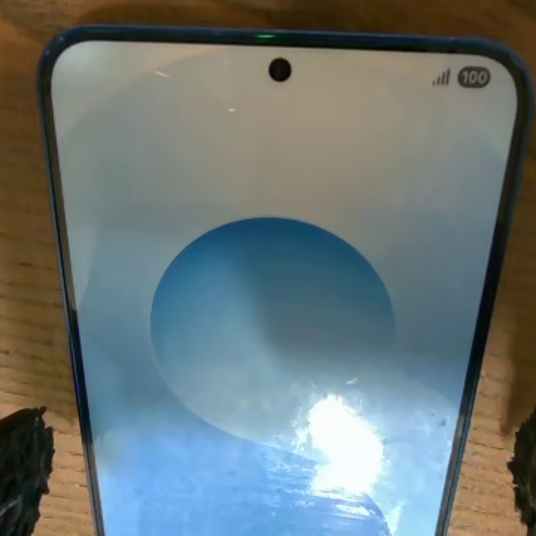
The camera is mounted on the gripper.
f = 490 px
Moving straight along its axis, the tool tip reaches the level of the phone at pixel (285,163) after 0.5 centimetres.
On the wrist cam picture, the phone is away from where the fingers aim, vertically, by 5.4 centimetres up.
